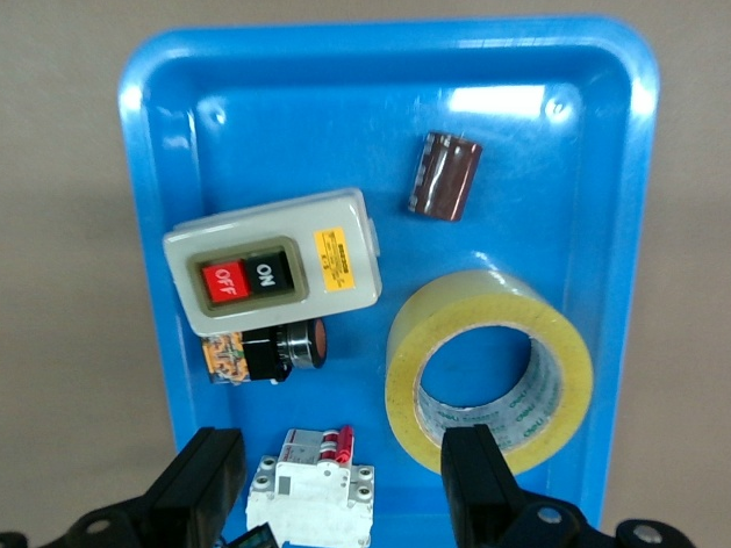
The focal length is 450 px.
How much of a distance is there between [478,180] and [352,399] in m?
0.16

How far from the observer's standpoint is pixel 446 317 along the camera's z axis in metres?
0.22

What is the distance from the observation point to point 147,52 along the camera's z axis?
0.21 meters

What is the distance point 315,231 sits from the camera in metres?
0.21

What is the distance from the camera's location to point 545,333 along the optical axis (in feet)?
0.73

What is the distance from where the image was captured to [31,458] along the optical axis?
0.31m

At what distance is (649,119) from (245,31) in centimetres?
19.8

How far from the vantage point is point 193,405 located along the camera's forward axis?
0.867ft

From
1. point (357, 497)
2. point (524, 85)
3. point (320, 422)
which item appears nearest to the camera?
point (524, 85)

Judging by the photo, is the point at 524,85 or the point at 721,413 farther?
the point at 721,413

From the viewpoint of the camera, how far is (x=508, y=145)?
24.7 cm

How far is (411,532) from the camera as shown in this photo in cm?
30.2

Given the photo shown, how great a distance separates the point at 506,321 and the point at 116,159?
0.759 ft

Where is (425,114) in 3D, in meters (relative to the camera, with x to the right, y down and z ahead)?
(0.033, -0.086, 0.244)

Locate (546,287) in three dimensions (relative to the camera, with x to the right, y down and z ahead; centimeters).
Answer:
(10.9, 0.8, 26.8)

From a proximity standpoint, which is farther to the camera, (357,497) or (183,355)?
(357,497)

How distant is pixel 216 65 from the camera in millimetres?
224

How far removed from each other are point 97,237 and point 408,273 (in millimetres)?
187

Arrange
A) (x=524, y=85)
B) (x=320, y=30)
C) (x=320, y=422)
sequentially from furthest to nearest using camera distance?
(x=320, y=422)
(x=524, y=85)
(x=320, y=30)

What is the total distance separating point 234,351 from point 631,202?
225mm

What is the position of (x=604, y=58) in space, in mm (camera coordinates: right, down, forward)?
(115, -104, 215)
